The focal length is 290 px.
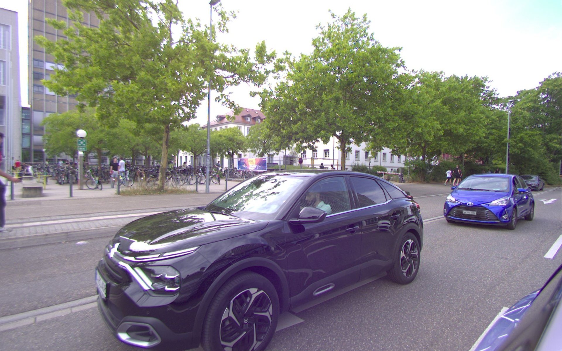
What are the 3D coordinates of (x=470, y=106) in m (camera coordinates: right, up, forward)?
(19.42, 6.32, 29.15)

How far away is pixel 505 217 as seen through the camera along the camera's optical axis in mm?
7640

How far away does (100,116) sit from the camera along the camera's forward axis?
11377 millimetres

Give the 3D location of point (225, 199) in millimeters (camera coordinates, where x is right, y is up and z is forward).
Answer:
(-671, -347, 3797)

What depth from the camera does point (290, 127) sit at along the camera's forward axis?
743 inches

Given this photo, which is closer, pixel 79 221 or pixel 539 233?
pixel 79 221

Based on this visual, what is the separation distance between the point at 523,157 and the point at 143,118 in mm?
37920

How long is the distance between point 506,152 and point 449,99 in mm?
10374

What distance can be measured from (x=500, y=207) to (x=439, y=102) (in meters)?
22.1

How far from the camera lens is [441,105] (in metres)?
26.7

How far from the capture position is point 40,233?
553 cm

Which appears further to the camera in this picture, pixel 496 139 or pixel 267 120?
pixel 496 139

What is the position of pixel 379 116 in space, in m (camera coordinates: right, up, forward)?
(6.27, 3.31, 17.85)

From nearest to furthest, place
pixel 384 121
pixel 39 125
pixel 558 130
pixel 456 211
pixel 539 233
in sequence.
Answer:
pixel 539 233 → pixel 456 211 → pixel 384 121 → pixel 39 125 → pixel 558 130

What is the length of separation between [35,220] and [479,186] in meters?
12.8

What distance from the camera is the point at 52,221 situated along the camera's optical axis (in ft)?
21.2

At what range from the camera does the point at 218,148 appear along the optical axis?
36553 mm

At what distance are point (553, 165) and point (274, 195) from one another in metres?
48.9

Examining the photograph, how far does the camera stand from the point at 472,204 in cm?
801

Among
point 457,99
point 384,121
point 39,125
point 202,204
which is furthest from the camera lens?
point 457,99

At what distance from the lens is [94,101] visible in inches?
430

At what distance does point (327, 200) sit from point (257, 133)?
2749 centimetres
